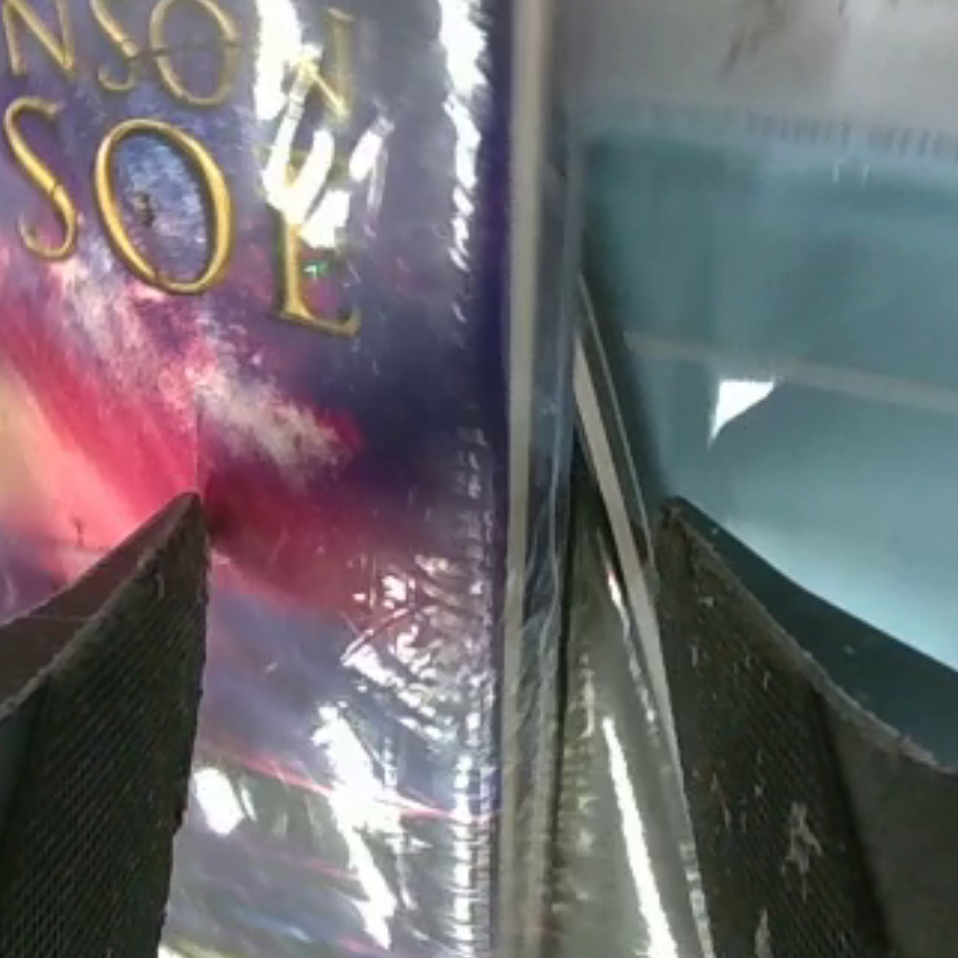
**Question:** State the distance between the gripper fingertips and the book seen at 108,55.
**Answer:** 68 millimeters

